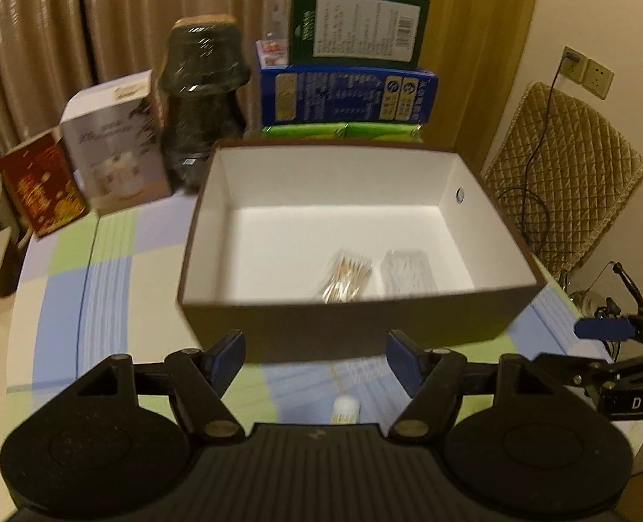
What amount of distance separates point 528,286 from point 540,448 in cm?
26.6

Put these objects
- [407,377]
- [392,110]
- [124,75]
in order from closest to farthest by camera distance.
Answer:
[407,377] → [392,110] → [124,75]

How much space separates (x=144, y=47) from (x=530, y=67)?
4.648 ft

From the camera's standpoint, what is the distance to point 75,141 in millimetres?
330

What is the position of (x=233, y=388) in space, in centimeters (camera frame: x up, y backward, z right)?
(-13.0, -30.4, -8.9)

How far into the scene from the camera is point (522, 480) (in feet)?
0.130

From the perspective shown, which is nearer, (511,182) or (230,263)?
(230,263)

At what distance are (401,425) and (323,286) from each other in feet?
1.037

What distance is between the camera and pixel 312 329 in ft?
0.877

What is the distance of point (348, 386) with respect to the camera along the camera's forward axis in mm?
317

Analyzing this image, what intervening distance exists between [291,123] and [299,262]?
8.46 inches

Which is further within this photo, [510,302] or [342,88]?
[342,88]

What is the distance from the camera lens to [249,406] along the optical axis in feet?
0.963

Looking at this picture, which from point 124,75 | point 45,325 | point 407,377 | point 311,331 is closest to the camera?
point 407,377

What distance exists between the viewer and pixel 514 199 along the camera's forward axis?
0.866m

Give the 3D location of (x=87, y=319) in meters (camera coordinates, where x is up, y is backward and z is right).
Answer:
(-0.074, -0.326, -0.292)

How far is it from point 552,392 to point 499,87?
1.039 meters

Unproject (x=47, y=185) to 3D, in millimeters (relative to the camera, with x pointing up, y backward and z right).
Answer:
(111, -344, -406)

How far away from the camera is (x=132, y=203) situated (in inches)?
17.74

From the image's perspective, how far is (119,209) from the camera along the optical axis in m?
0.444

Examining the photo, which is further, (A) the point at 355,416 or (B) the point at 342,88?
(B) the point at 342,88

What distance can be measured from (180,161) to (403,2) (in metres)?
0.395

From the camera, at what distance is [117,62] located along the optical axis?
96.2cm
